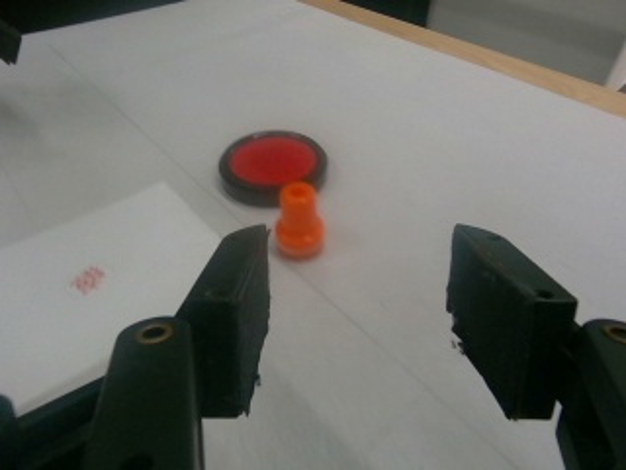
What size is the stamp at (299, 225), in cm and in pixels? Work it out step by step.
Actual size ~ 4.1 cm
Edges: (299, 181), (299, 259)
Apparent size = 259 - 181 = 78 px
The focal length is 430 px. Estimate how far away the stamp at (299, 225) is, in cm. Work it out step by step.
Distance from the camera = focal length * actual size / apparent size = 430 * 4.1 / 78 = 22.6 cm
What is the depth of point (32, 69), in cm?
40.0
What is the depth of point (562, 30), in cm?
142.8
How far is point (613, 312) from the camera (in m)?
0.202
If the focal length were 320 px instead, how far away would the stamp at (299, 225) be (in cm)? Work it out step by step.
Distance from the camera = focal length * actual size / apparent size = 320 * 4.1 / 78 = 16.8 cm
